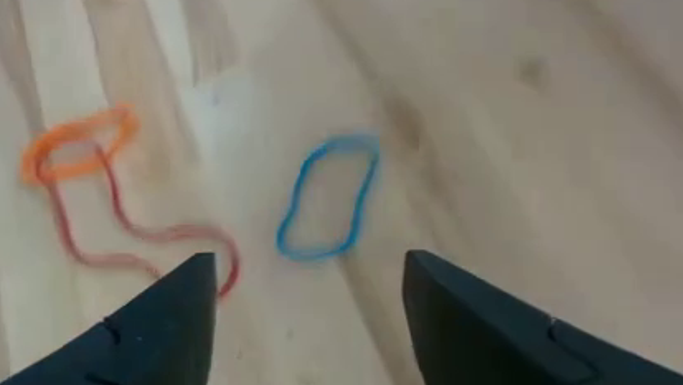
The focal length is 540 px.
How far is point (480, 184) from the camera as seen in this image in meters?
0.26

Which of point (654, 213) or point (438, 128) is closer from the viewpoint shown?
point (654, 213)

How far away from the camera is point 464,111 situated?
27.8cm

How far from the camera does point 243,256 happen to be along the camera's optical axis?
264 millimetres

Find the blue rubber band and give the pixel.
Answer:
[327, 197]

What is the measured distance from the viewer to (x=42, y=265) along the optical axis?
27.7 cm

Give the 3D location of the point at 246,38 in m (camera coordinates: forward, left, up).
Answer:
(0.314, 0.057, 0.091)

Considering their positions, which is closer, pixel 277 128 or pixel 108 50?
pixel 277 128

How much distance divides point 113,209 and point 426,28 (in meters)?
0.20

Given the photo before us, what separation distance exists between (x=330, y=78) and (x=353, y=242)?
0.09 meters

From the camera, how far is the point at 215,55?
12.33 inches

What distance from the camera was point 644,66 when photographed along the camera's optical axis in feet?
0.90

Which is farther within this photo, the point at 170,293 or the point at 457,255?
the point at 457,255

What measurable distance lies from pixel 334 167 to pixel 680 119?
0.16m

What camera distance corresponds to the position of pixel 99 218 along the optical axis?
11.13 inches

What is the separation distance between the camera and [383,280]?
25.2 cm

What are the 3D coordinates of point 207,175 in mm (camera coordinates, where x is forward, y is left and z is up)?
(284, 73, 9)

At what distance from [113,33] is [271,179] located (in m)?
0.16
